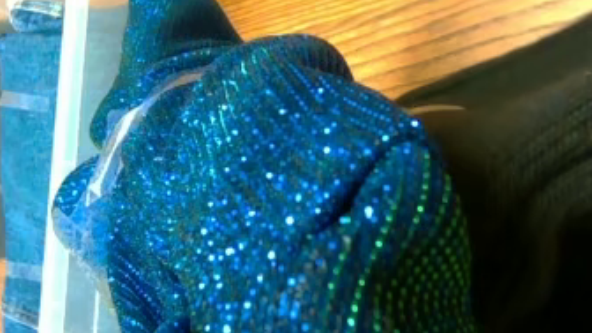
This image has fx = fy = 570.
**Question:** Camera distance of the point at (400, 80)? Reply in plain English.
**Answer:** It's about 34.0cm away.

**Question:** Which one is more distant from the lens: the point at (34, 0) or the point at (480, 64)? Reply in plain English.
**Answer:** The point at (34, 0) is deeper.

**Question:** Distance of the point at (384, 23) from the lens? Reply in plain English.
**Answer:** Somewhere near 35.0cm.

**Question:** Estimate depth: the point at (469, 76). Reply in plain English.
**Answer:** Depth: 30.9cm.

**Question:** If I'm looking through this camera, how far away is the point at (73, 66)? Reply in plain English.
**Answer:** It's roughly 33.2cm from the lens.

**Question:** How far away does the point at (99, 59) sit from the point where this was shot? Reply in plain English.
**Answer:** Roughly 34.8cm.

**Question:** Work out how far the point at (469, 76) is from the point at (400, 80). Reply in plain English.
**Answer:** Around 4.5cm, point to point.

